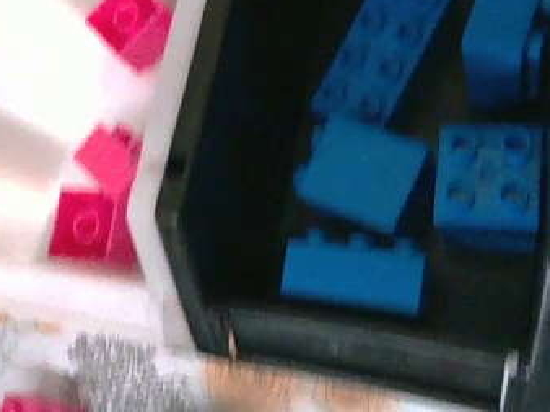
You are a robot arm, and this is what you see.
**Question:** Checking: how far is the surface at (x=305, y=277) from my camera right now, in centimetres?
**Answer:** It's 21.7 centimetres away.

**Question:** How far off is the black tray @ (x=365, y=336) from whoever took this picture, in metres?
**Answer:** Its depth is about 0.196 metres.

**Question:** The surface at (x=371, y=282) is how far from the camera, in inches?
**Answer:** 8.2 inches.

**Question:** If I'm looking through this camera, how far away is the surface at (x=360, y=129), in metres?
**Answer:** I'd say 0.226 metres.

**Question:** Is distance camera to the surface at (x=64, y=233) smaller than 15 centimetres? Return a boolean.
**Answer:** false

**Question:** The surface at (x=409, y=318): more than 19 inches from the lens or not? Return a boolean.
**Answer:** false

